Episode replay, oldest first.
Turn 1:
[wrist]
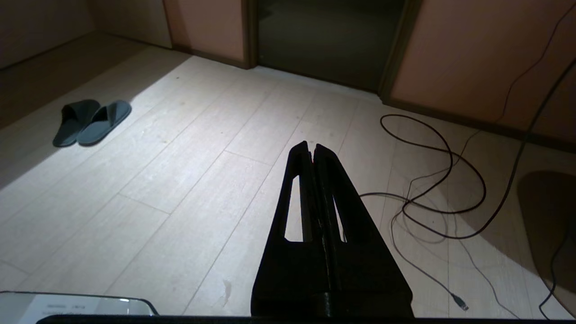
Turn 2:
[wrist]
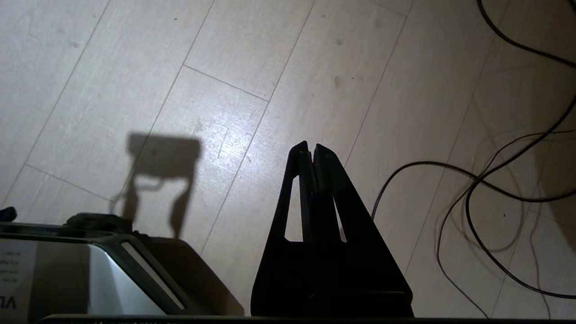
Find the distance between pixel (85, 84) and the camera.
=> 596 mm
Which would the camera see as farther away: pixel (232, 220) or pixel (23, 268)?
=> pixel (232, 220)
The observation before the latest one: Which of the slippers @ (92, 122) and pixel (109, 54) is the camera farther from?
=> pixel (109, 54)
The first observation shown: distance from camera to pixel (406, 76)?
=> 1254 mm
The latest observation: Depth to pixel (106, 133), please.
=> 592 mm
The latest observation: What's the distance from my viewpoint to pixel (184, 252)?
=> 581 mm
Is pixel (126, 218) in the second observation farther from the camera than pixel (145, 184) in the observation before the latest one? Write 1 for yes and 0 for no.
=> 0
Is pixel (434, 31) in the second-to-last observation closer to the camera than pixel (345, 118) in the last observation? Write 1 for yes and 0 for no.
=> 0
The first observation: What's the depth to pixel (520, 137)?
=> 1279 mm
